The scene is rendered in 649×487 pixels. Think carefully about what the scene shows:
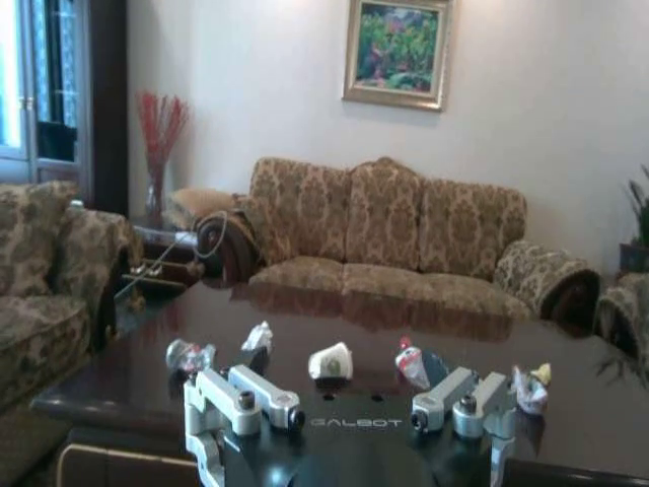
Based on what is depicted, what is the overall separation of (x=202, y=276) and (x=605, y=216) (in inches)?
118.66

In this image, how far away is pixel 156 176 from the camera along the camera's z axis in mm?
2549

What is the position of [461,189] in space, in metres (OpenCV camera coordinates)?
(0.965, -0.304, 2.375)

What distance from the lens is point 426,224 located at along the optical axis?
7.734ft

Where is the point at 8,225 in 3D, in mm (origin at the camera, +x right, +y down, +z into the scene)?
(-1212, -54, 1244)

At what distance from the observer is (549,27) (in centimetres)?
248.9

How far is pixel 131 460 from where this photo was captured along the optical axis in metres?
0.712

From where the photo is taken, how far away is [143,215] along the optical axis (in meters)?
2.655

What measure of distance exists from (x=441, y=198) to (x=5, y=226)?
232.8 centimetres

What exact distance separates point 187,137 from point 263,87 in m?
0.704

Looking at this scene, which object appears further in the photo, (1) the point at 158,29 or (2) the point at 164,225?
(1) the point at 158,29

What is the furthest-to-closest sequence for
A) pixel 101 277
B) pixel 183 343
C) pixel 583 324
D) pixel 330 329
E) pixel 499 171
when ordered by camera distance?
pixel 499 171, pixel 583 324, pixel 101 277, pixel 330 329, pixel 183 343

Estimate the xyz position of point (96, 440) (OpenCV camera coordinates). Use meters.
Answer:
(-0.504, 0.320, 0.711)

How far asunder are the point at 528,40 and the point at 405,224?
1.455 meters

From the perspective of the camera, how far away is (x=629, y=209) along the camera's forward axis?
2.559m

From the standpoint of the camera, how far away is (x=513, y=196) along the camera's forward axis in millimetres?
2338

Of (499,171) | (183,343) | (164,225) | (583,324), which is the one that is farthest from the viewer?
(499,171)

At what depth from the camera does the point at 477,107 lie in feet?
8.424

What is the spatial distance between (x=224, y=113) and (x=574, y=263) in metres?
2.513

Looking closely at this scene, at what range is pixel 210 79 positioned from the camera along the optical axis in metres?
2.657

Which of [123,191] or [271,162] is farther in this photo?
[123,191]

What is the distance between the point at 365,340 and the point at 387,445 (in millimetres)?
966

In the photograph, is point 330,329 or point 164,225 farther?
point 164,225
